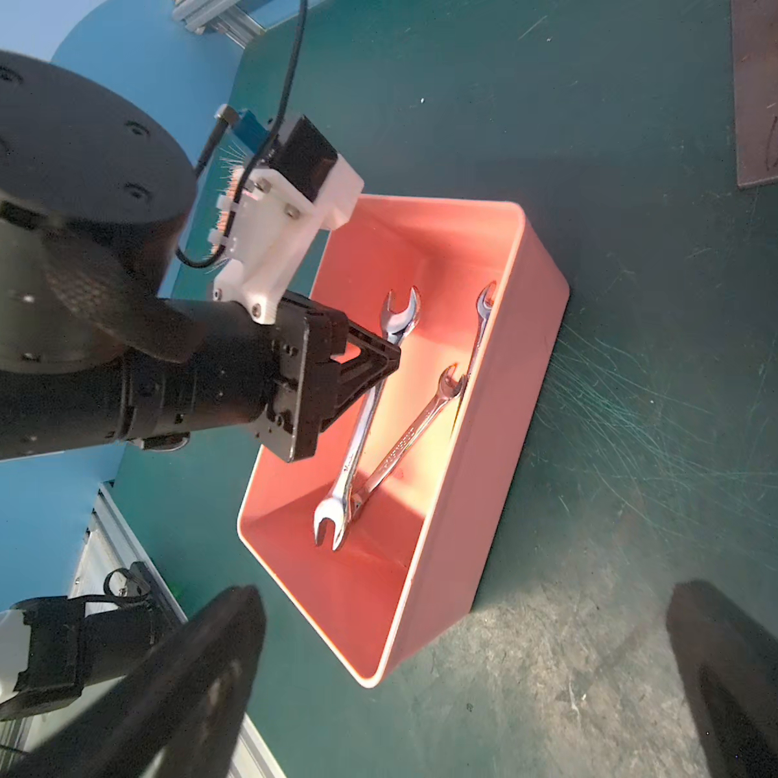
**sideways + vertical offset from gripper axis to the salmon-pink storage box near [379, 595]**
Shift 0.048 meters left and 0.155 meters down.

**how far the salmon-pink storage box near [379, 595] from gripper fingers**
Looks like 0.207 meters.

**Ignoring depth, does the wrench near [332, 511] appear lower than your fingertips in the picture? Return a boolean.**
False.

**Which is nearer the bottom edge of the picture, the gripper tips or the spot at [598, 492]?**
The gripper tips are nearer the bottom of the picture than the spot at [598, 492].

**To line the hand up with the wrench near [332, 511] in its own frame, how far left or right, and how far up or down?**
You'd move 0.084 meters left and 0.125 meters down.

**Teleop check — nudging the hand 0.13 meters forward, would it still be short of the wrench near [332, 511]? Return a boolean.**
true

